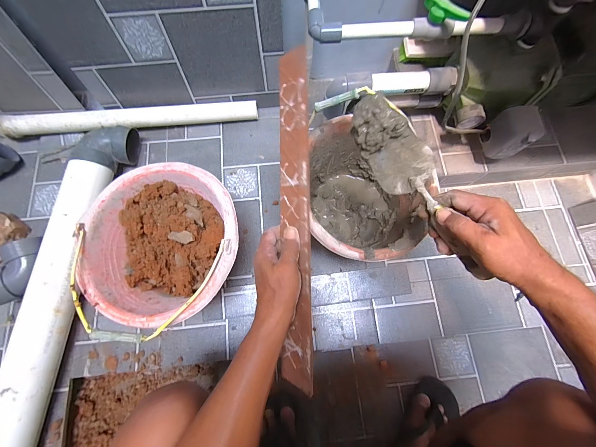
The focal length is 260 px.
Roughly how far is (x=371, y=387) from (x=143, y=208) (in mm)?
676

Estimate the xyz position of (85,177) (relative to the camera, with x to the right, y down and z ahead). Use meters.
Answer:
(-0.486, -0.106, 0.584)

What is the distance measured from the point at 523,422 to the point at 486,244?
25.3 centimetres

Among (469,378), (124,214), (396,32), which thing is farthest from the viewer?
(469,378)

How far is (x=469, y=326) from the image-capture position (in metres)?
0.648

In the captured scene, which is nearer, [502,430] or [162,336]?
[502,430]

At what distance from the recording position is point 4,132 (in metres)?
0.669

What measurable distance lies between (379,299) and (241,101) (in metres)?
0.630

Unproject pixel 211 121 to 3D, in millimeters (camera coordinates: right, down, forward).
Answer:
(-246, -288, 721)

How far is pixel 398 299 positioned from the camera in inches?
24.28

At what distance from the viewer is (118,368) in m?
0.567

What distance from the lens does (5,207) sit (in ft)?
2.217

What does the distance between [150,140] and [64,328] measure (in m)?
0.495

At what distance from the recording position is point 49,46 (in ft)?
1.864

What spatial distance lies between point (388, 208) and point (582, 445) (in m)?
0.457

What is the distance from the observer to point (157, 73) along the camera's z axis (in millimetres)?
631

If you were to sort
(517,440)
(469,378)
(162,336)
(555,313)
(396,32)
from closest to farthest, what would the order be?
(555,313)
(517,440)
(396,32)
(162,336)
(469,378)

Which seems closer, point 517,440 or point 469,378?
point 517,440

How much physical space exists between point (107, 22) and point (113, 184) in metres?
0.350

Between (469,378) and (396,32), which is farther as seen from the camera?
(469,378)

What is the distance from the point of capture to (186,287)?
0.523m

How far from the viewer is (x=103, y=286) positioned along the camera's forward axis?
0.455 m

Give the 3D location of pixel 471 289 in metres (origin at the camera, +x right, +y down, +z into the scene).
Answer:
(0.424, 0.161, 0.625)
